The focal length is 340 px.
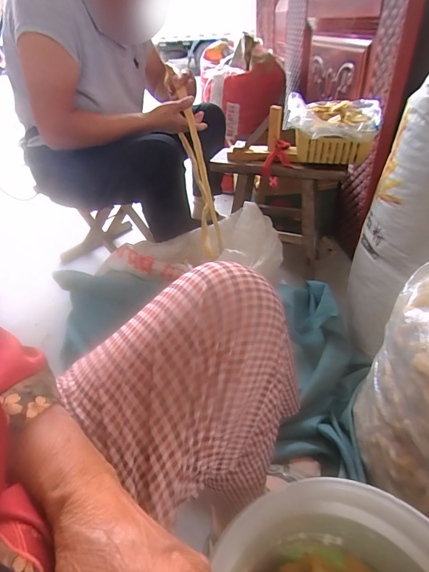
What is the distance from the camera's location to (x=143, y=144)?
77.3cm

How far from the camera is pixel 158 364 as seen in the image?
284 millimetres

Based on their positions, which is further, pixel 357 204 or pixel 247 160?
pixel 357 204

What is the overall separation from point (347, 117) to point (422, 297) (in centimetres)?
52.6

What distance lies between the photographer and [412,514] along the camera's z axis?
33.3 cm

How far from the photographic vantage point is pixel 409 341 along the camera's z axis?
15.31 inches

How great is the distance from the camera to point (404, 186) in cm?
56.1

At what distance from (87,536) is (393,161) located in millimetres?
652

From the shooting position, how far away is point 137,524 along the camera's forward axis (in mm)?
192

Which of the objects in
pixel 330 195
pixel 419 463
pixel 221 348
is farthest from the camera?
pixel 330 195

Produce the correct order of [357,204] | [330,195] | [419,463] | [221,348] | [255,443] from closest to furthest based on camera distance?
[221,348]
[255,443]
[419,463]
[357,204]
[330,195]

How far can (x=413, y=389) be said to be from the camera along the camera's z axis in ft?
1.26

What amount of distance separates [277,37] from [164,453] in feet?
6.59

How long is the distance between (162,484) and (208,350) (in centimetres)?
10.7

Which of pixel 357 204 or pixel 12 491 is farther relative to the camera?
pixel 357 204

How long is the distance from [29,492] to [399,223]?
2.045 feet

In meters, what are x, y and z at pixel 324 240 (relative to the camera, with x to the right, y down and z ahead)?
(0.390, -0.160, 1.204)

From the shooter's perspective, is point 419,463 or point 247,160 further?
point 247,160

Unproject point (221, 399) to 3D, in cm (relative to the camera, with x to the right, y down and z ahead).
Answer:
(0.6, 9.5, 28.6)

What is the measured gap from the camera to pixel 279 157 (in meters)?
0.85

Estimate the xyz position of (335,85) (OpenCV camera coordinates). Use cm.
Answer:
(39.1, -64.7, 110.0)

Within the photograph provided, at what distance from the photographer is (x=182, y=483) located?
27.7 cm

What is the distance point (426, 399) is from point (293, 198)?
84.6cm
